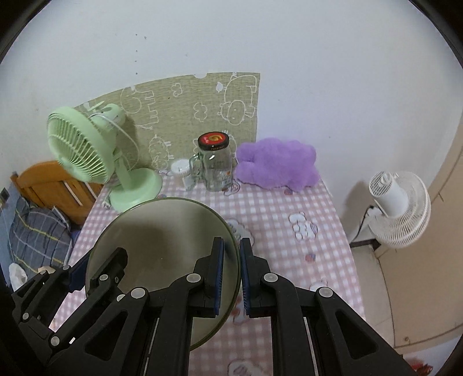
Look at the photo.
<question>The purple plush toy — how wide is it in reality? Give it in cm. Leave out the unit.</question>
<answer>12.2</answer>
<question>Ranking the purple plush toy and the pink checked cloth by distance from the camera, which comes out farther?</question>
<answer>purple plush toy</answer>
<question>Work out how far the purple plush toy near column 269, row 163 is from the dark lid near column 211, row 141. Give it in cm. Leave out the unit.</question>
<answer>15.3</answer>
